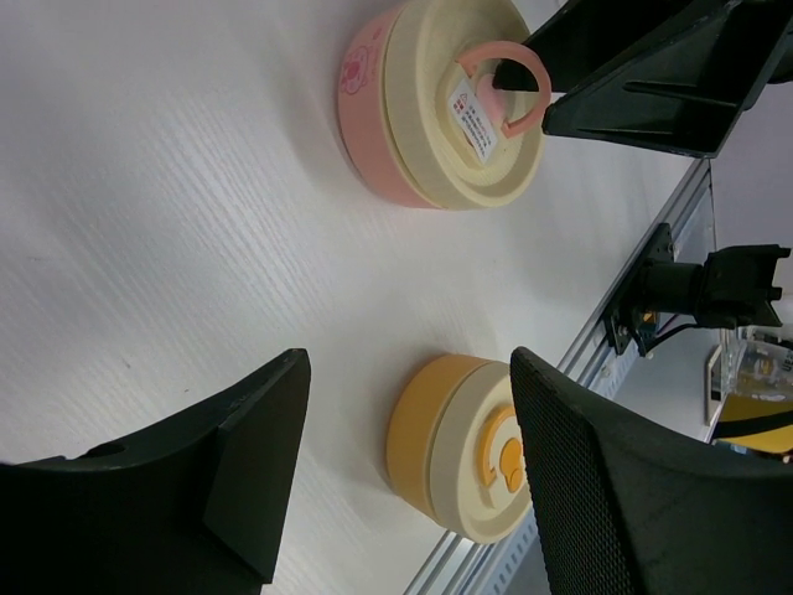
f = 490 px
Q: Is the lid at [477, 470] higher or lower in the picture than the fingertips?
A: lower
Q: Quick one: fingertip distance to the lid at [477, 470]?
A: about 18.0 cm
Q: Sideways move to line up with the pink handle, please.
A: 4.3 cm to the right
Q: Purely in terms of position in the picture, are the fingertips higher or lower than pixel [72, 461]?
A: higher
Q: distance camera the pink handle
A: about 24.1 cm
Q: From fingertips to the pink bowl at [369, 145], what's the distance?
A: about 14.8 cm
